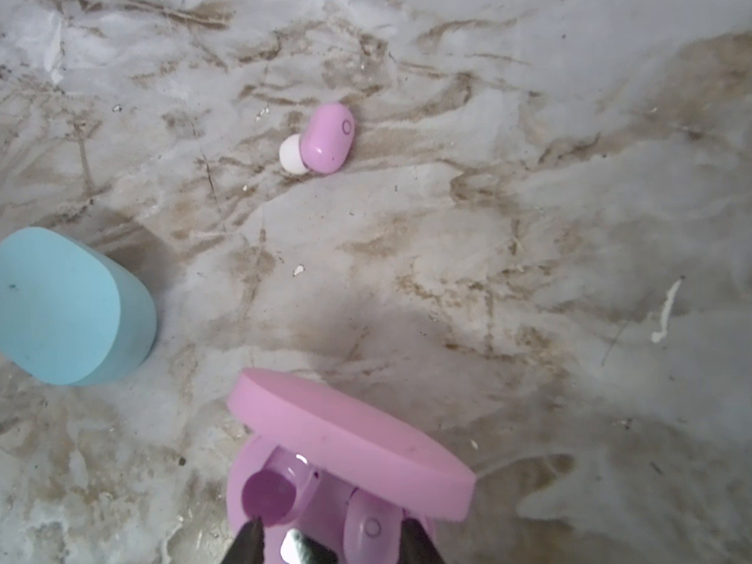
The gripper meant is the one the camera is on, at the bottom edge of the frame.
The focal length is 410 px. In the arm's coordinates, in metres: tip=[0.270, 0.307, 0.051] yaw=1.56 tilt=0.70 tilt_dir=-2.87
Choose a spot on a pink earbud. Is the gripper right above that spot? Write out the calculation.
Pink earbud: at (370, 546)
Going straight down, the gripper lands at: (338, 526)
Offset right in the image ≈ 0.008 m
Offset up in the image ≈ -0.004 m
Image right, in the arm's axes = (cos(yaw), sin(yaw)) = (cos(1.56), sin(1.56)) = (0.011, 1.000)
Image up, in the arm's axes = (-sin(yaw), cos(yaw)) = (-1.000, 0.011)
Move = offset right × image right + offset up × image up = 0.008 × (0.011, 1.000) + (-0.004) × (-1.000, 0.011) = (0.004, 0.008) m
Goal = tip + move = (0.270, 0.307) + (0.004, 0.008) = (0.274, 0.315) m
Length of the move = √(0.004² + 0.008²) = 0.009 m
Lined up (within 0.02 m)? 0.009 < 0.02, so yes
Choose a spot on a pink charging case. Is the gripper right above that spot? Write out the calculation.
Pink charging case: at (334, 469)
Going straight down, the gripper lands at: (338, 526)
Offset right in the image ≈ 0.007 m
Offset up in the image ≈ 0.018 m
Image right, in the arm's axes = (cos(yaw), sin(yaw)) = (cos(1.56), sin(1.56)) = (0.011, 1.000)
Image up, in the arm's axes = (-sin(yaw), cos(yaw)) = (-1.000, 0.011)
Move = offset right × image right + offset up × image up = 0.007 × (0.011, 1.000) + 0.018 × (-1.000, 0.011) = (-0.018, 0.007) m
Goal = tip + move = (0.270, 0.307) + (-0.018, 0.007) = (0.252, 0.314) m
Length of the move = √((-0.018)² + 0.007²) = 0.019 m
Lined up (within 0.02 m)? 0.019 < 0.02, so yes
